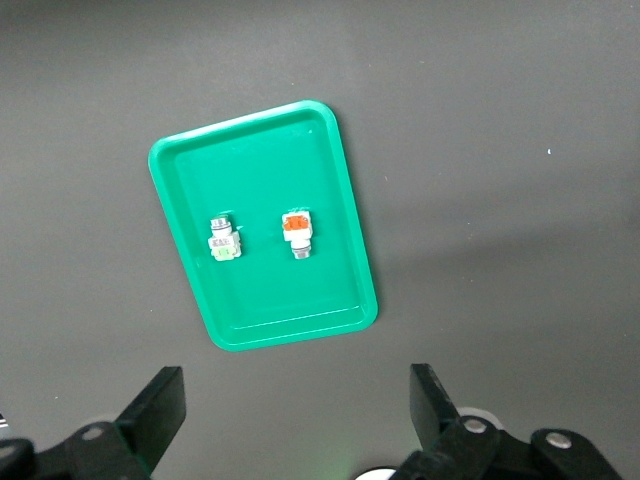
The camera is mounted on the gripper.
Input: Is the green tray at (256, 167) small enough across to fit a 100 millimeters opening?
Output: Nope
